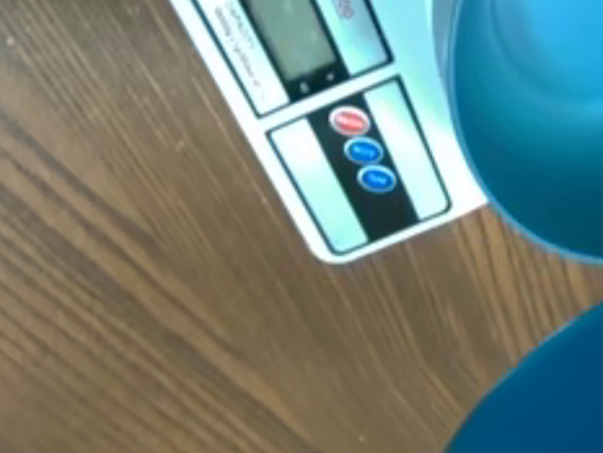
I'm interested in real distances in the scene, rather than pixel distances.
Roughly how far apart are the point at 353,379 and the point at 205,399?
7.3cm

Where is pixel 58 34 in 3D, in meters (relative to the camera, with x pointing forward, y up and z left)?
(0.311, 0.066, 0.082)

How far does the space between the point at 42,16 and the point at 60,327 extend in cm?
13.3

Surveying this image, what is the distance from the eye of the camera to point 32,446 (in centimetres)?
40.5

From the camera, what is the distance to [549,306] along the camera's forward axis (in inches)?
16.83

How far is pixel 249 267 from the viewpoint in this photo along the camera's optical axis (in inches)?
14.87

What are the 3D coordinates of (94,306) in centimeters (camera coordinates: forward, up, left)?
(37.2, -3.4, 8.5)

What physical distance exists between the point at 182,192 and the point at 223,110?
3.9cm

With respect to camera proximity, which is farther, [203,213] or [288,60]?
[203,213]

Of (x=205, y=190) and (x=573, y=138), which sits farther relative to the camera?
(x=205, y=190)

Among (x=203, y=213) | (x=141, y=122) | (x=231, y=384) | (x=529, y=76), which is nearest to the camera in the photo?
(x=529, y=76)

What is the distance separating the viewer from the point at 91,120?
329 mm

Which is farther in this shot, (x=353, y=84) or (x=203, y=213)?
(x=203, y=213)

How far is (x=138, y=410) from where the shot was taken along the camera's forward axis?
406 mm

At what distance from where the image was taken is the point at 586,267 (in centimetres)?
41.8

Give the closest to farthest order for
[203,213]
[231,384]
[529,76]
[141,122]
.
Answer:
[529,76] < [141,122] < [203,213] < [231,384]

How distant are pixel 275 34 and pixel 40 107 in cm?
8.9

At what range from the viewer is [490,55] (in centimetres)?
29.9

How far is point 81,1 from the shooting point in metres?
0.306

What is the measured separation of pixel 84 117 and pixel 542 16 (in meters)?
0.173

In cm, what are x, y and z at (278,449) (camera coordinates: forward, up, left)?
(44.0, -11.5, 1.1)

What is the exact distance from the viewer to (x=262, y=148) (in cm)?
33.3

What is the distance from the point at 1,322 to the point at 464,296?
20.7 centimetres
